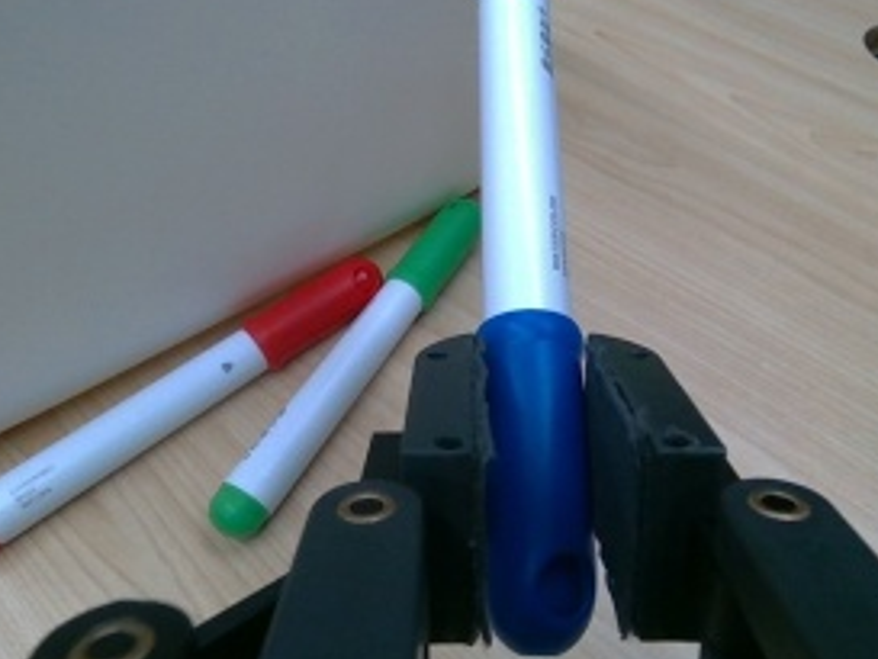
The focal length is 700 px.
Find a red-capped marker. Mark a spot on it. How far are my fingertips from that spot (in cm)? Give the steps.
Where the fingertips would meet: at (530, 384), depth ≈ 11.2 cm
Red-capped marker: at (4, 509), depth ≈ 17.3 cm
Ahead = object depth − fingertip depth = 17.3 − 11.2 = 6.1 cm
Right of the fingertips ≈ -12.6 cm
Down from the fingertips ≈ 3.5 cm
Total distance = √(ahead² + right² + down²) = √(6.1² + (-12.6)² + 3.5²) = 14.4 cm
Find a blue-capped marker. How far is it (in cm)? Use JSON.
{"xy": [538, 548], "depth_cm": 8.6}
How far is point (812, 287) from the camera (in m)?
0.244
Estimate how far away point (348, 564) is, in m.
0.061
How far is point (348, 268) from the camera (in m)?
0.221
